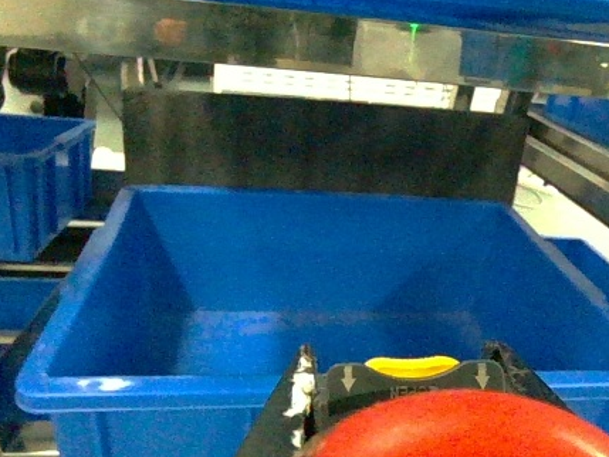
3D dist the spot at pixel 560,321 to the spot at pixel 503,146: 252 millimeters.
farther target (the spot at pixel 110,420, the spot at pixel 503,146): The spot at pixel 503,146.
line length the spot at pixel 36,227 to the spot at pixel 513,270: 696 millimeters.
